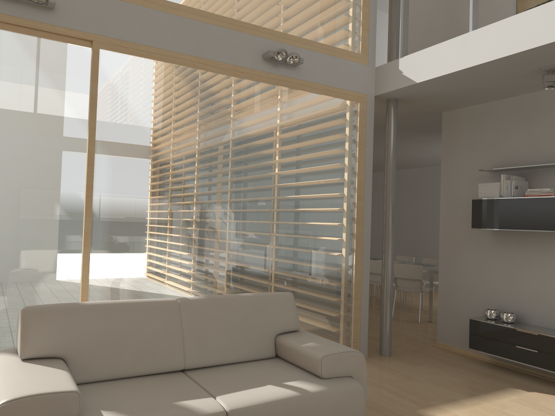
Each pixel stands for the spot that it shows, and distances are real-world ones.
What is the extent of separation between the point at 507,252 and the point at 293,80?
107 inches

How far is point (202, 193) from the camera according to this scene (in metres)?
4.00

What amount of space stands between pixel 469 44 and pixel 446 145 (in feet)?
5.53

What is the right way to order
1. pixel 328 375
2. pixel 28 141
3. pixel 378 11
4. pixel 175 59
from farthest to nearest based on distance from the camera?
pixel 378 11
pixel 175 59
pixel 28 141
pixel 328 375

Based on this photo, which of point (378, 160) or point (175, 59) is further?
point (378, 160)

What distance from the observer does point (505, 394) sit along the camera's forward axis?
3.95 m

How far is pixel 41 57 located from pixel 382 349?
4.07 meters

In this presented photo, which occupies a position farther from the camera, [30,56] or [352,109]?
[352,109]

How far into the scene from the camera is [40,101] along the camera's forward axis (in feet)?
11.1

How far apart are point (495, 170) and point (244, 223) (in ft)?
8.53

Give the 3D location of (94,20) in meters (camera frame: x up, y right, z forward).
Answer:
(1.39, -1.36, 3.56)

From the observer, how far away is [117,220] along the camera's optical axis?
11.9 ft

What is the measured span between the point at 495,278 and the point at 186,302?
3.37m

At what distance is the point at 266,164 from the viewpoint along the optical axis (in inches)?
170

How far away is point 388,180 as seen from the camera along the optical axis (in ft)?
16.5

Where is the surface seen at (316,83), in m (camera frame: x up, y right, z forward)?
(1.19, 0.38, 4.61)

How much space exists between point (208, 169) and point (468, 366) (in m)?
3.16

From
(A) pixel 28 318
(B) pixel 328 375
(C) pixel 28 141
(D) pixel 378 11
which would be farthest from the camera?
(D) pixel 378 11

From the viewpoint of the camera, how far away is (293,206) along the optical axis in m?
4.46

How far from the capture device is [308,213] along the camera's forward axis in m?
4.55

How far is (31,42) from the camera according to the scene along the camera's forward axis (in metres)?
3.37

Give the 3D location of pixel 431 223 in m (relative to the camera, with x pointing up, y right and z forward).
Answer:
(-0.34, 3.35, 10.47)

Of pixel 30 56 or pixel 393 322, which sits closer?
pixel 30 56
